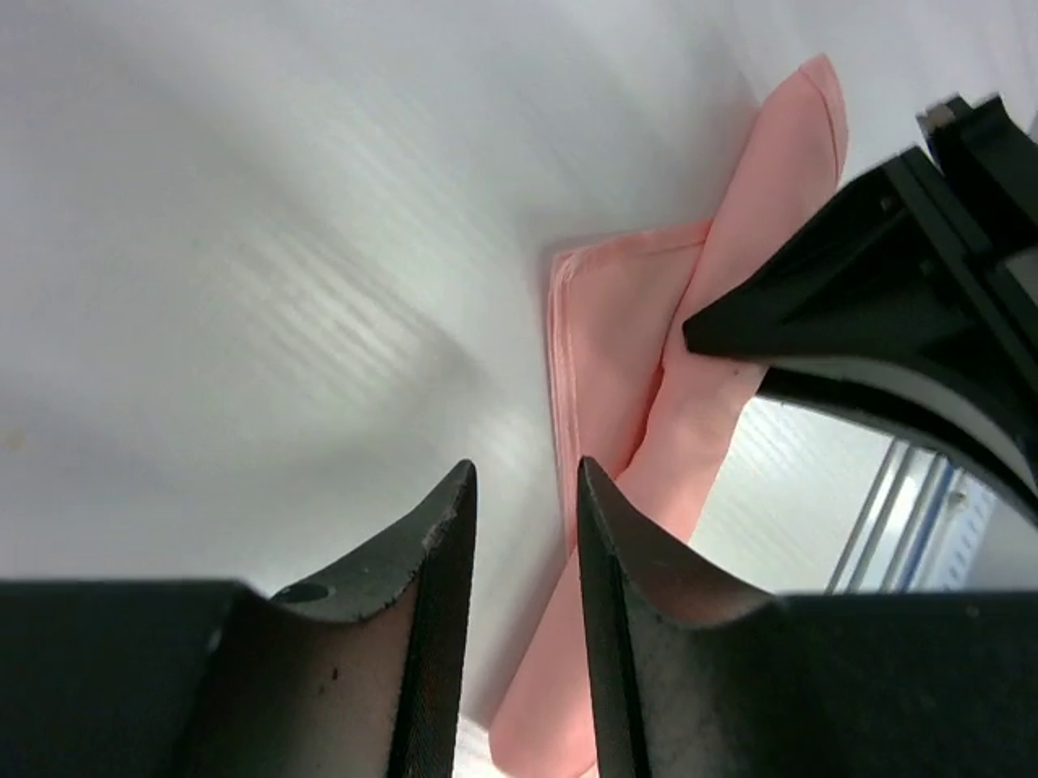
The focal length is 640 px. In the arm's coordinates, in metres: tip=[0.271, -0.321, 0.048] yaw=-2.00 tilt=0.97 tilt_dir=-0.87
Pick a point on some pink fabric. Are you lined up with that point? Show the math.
Pink fabric: pixel (639, 404)
Where the gripper would land, going straight down: (447, 452)
Gap right in the image ≈ 0.073 m
Gap up in the image ≈ 0.011 m
Image right, in the arm's axes = (cos(yaw), sin(yaw)) = (cos(-2.00), sin(-2.00)) = (-0.416, -0.909)
Image up, in the arm's axes = (-sin(yaw), cos(yaw)) = (0.909, -0.416)
Move = gap right × image right + gap up × image up = 0.073 × (-0.416, -0.909) + 0.011 × (0.909, -0.416) = (-0.020, -0.071) m
Goal = tip + move = (0.271, -0.321) + (-0.020, -0.071) = (0.251, -0.392) m
Length of the move = √((-0.020)² + (-0.071)²) = 0.074 m
Lined up (within 0.02 m)? 0.074 ≥ 0.02, so no
